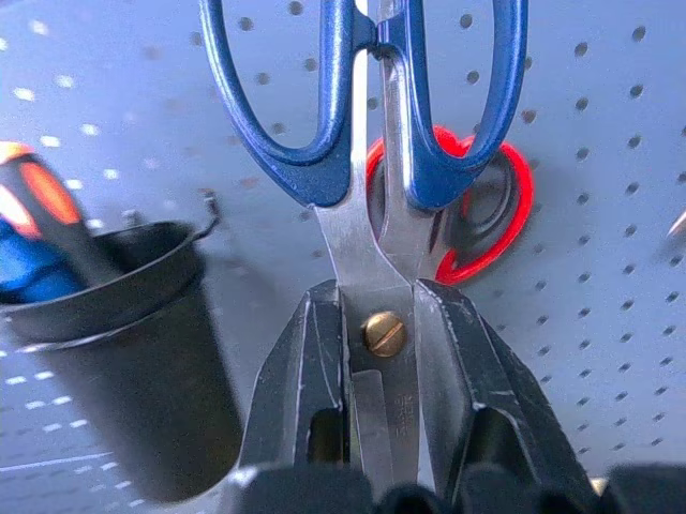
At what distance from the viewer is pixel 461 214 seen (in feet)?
0.679

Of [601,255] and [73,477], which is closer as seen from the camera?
[601,255]

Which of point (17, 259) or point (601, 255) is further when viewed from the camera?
point (601, 255)

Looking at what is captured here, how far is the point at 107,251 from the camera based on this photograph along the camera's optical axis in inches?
7.71

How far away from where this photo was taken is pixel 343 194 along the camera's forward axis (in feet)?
0.283

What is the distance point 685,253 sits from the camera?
0.225m

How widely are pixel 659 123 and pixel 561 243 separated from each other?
71mm

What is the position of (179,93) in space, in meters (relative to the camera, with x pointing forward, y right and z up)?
(0.203, -0.079, 0.080)

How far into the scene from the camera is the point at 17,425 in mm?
308

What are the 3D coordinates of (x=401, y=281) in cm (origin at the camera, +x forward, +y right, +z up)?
(9.5, 1.3, -0.5)

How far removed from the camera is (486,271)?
0.773ft

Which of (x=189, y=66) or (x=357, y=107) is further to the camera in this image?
(x=189, y=66)

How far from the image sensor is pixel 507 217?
0.214 metres

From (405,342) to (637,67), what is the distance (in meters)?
0.183

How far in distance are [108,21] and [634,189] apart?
26.7cm

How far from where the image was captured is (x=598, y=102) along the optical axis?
0.639 feet

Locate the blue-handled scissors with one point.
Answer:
[364, 97]

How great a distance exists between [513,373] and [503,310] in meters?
0.191
